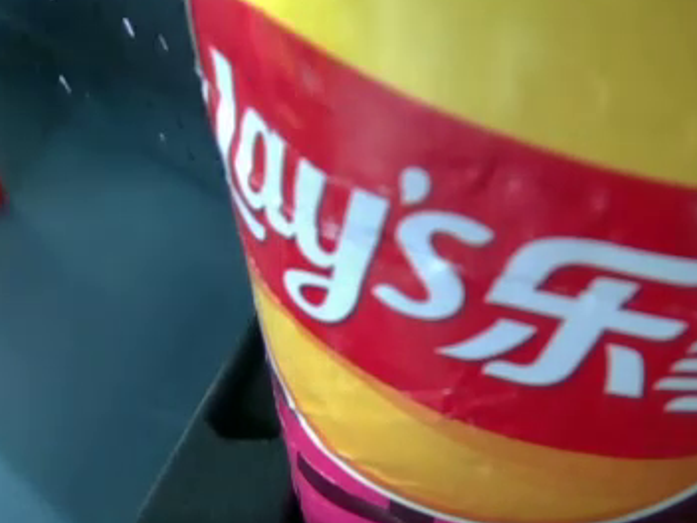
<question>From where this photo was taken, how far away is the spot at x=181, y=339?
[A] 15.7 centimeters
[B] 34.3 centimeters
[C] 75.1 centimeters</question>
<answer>[B]</answer>
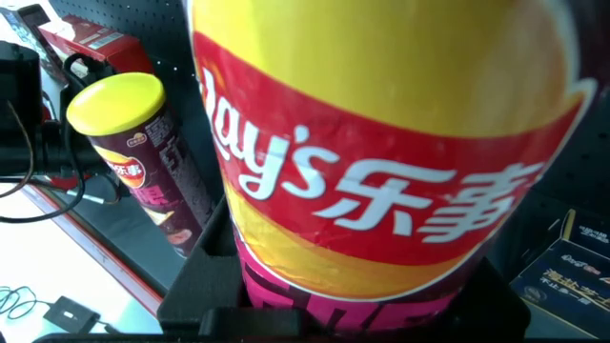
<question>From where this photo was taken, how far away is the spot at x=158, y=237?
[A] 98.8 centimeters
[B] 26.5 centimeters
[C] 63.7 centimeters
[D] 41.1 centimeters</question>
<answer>[D]</answer>
